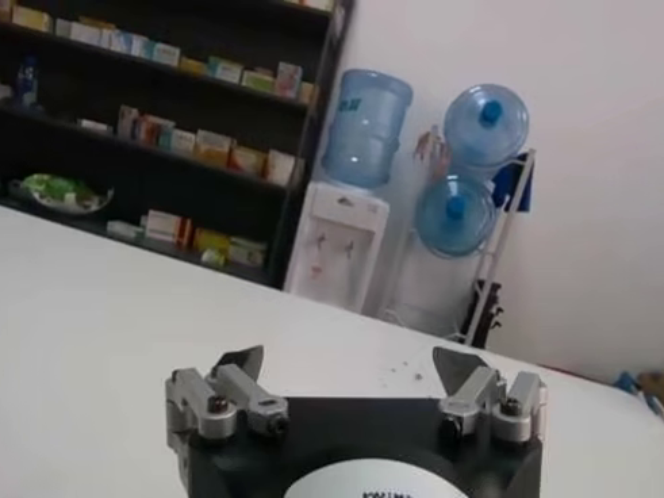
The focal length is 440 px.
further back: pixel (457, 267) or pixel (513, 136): pixel (457, 267)
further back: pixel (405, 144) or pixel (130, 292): pixel (405, 144)
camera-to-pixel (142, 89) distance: 189 centimetres
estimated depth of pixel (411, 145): 183 centimetres
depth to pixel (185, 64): 173 centimetres
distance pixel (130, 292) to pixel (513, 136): 125 centimetres
